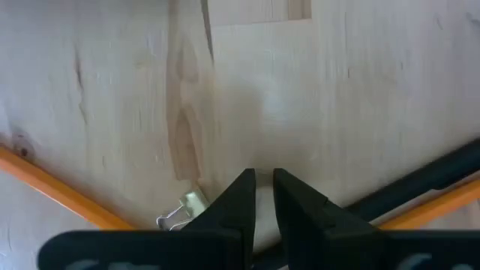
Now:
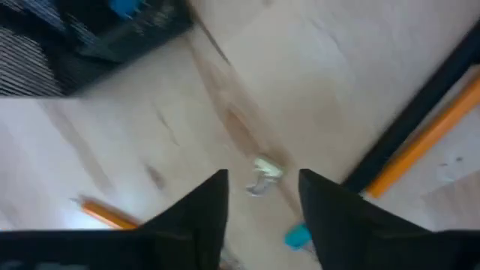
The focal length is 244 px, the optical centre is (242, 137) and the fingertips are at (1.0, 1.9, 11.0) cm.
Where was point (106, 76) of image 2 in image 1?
out of view
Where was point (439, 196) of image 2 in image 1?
out of view
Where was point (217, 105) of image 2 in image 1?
[171, 100]
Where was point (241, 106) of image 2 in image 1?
[201, 116]
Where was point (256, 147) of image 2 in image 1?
[196, 172]
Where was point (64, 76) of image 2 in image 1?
out of view
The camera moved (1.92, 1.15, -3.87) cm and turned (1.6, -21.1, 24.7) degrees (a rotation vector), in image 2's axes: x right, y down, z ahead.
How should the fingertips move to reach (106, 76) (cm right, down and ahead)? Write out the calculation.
In image 1: out of view, so can't triangulate
Estimated depth: about 16.1 cm
Right of the camera = (x - centre x) * depth / focal length = (106 - 242) * 16.1 / 244 = -9.0 cm
Down from the camera = (y - centre y) * depth / focal length = (76 - 137) * 16.1 / 244 = -4.0 cm
Offset = (right, down, depth) - fingertips = (-9.0, -4.0, 16.1) - (1.0, 1.9, 11.0) = (-10.0, -5.9, 5.1) cm
Between the fingers? no
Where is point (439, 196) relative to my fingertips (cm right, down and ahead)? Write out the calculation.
In image 1: out of view, so can't triangulate
Estimated depth: about 12.5 cm
Right of the camera: about 10.3 cm
Down from the camera: about 3.1 cm
Offset = (right, down, depth) - fingertips = (10.3, 3.1, 12.5) - (1.0, 1.9, 11.0) = (9.3, 1.2, 1.5) cm
Between the fingers? no
